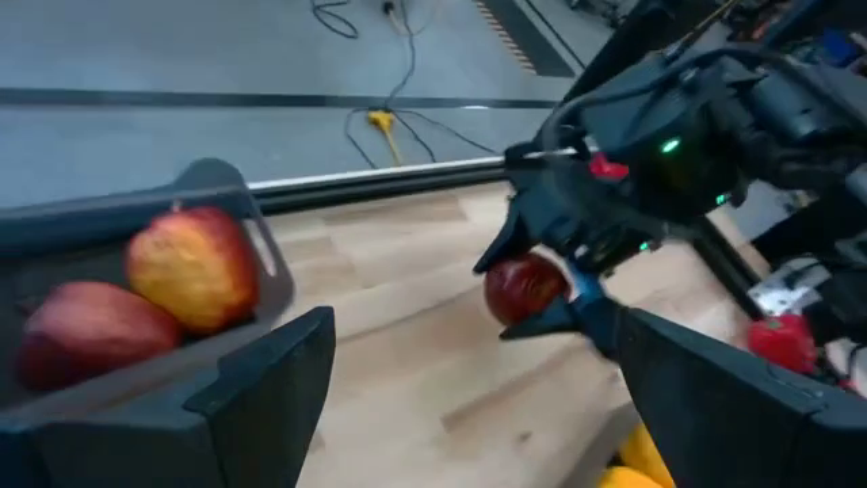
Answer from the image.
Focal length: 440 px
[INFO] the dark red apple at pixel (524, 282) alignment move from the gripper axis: 2.5 in to the right, 4.0 in down.
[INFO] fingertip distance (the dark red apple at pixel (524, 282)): 11.0 in.
